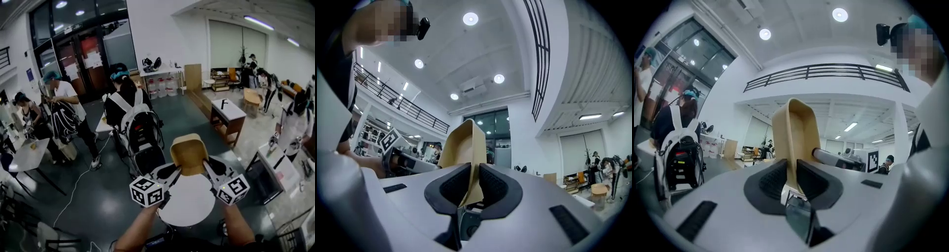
Operator: Is the spot at <825, 148> nearer the camera than the spot at <735, 97> is? Write 1 for yes and 0 for no.
Robot: 0
Operator: Please compute the straight-line distance between the spot at <757, 147> and the spot at <796, 60>.
Robot: 519 cm
Operator: distance camera the spot at <796, 60>
Robot: 265 cm
Operator: Which is the far one, the spot at <757, 147> or the spot at <743, 72>?
Robot: the spot at <757, 147>
